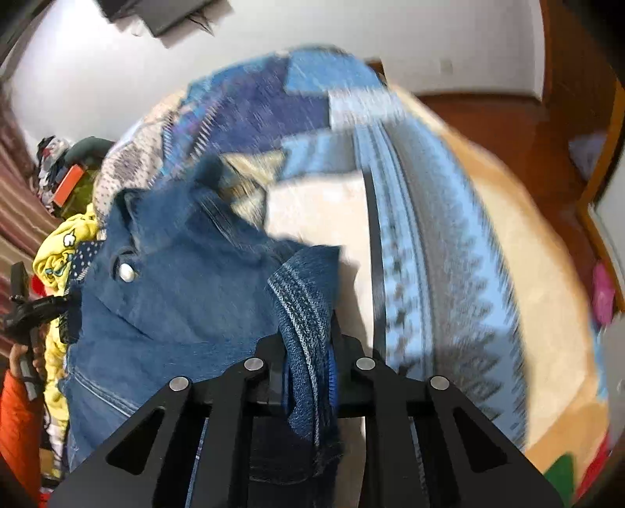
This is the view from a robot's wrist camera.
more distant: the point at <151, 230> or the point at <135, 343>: point at <151, 230>
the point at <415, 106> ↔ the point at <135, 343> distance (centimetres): 48
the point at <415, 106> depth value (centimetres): 30
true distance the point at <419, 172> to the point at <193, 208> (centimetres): 19
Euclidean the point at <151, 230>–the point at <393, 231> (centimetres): 22
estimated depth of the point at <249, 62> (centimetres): 45
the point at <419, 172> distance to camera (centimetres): 17
